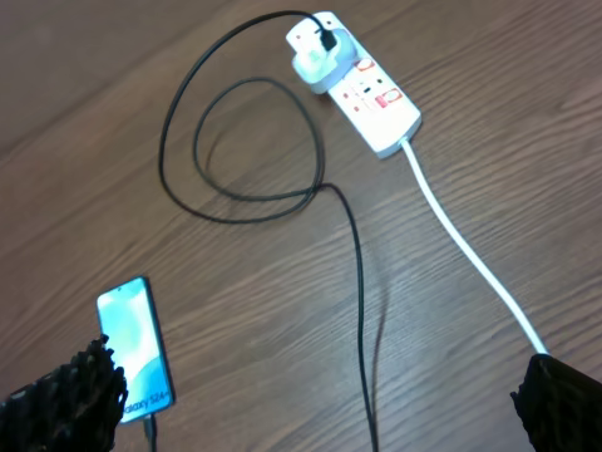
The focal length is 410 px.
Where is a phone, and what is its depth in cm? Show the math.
Location: (126, 312)
Edges: (121, 285), (148, 413)
Span in pixels = √((148 - 121)² + (413 - 285)²) = 131 px
True span ≈ 15.5 cm
Depth = focal length × true span / span in pixels = 410 × 15.5 / 131 = 48.5 cm
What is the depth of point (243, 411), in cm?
43.7
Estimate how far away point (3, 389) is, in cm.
52.8
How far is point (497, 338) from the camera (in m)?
0.39
